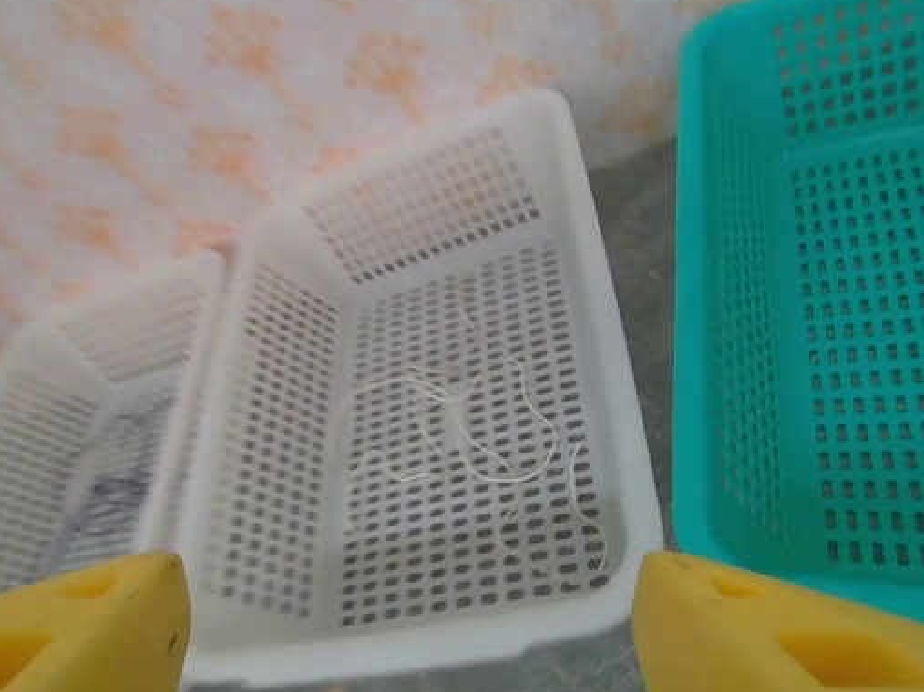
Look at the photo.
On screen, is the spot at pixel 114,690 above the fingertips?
no
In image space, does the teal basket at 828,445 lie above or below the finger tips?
above
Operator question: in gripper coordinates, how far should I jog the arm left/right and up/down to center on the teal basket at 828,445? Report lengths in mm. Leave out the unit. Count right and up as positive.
(+212, -142)
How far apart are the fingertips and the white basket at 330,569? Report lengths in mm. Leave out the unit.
387
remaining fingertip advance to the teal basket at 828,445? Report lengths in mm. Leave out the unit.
224
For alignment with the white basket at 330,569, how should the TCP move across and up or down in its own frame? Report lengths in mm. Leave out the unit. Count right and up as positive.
(-50, -273)
